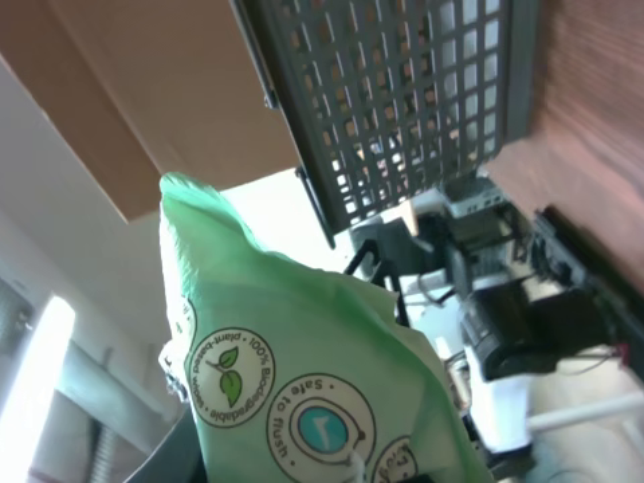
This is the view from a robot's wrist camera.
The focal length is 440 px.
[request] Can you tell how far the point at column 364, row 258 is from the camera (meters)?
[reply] 0.536 m.
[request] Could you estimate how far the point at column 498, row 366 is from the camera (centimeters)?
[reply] 43.2 cm.
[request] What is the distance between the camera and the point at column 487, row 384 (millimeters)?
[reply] 487 mm.
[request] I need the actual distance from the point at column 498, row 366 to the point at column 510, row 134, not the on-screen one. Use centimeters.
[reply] 28.1 cm.
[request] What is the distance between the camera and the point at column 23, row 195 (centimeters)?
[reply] 215.0 cm.
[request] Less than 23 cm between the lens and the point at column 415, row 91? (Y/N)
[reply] N.
